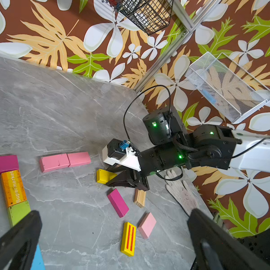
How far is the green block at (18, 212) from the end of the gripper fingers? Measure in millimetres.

Around 234 mm, I'd say.

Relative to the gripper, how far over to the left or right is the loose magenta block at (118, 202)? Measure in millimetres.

Close to 10 mm to the right.

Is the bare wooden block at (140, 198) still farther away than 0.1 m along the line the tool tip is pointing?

Yes.

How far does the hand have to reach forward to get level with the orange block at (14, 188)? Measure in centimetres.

Approx. 13.5 cm.

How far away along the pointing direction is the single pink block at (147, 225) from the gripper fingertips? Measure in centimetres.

It's 19.3 cm.

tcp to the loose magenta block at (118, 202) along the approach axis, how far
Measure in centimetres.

It's 20.6 cm.

